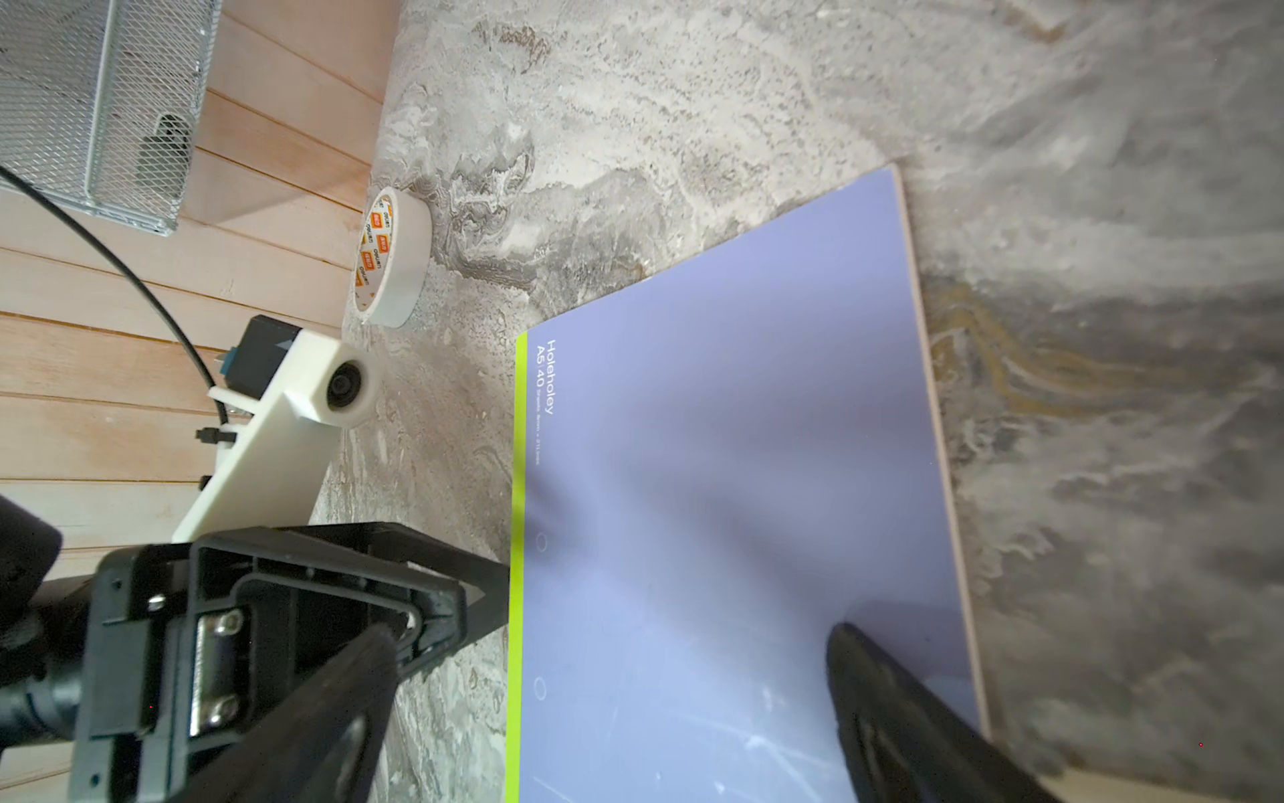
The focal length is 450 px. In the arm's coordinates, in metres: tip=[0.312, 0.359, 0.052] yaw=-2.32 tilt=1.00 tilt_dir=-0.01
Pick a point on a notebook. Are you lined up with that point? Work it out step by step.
Notebook: pixel (730, 486)
Going straight down, the gripper lands at: (726, 619)
Gap right in the picture ≈ 0.003 m
Gap up in the picture ≈ 0.033 m
Picture right, in the arm's axes = (cos(yaw), sin(yaw)) = (cos(-2.32), sin(-2.32)) = (-0.681, -0.732)
Picture up, in the arm's axes = (-sin(yaw), cos(yaw)) = (0.732, -0.681)
Move = gap right · picture right + gap up · picture up = 0.003 · (-0.681, -0.732) + 0.033 · (0.732, -0.681) = (0.022, -0.025) m
Target = tip + move = (0.312, 0.359) + (0.022, -0.025) = (0.334, 0.334) m
Length of the move = √(0.022² + (-0.025)²) = 0.033 m
Lined up (within 0.02 m)? 0.033 ≥ 0.02, so no
